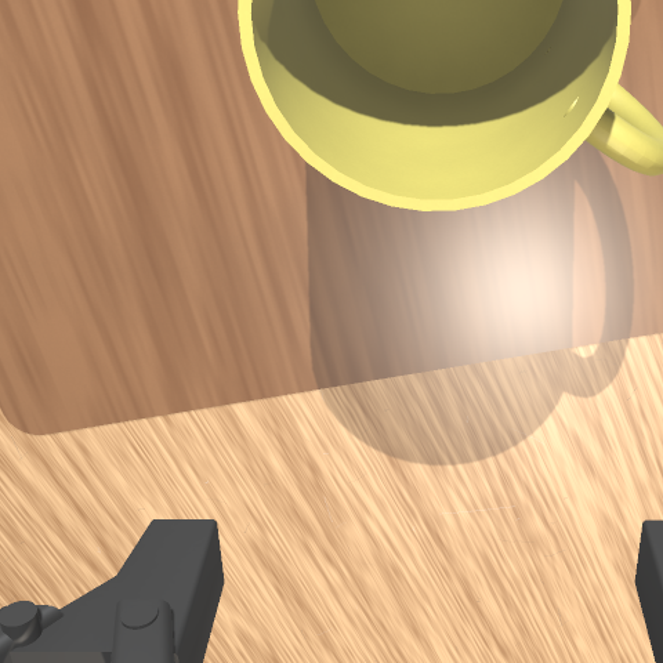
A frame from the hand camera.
> Does the TCP fall short of the mug after 100 mm along its heading? True or false?
True
> How far across, left or right, is the mug from the jaws?
The side-to-side move that centers the gripper on the mug is 5 mm right.
> Which side would I find pixel 287,293 on relative to my fingers, left or right?
The lateral correction needed for pixel 287,293 is to the left.
> In this wrist-cam shot, is pixel 183,227 on the left or the right side of the fingers?
In the photo, pixel 183,227 is found to the left of the gripper.
> As seen by the hand camera, should the hand move up or down to line up on the mug?
Aiming the end effector at the mug requires, in the camera image, a move up.
> Give me the depth of pixel 287,293.
From the lens, pixel 287,293 is about 380 mm away.
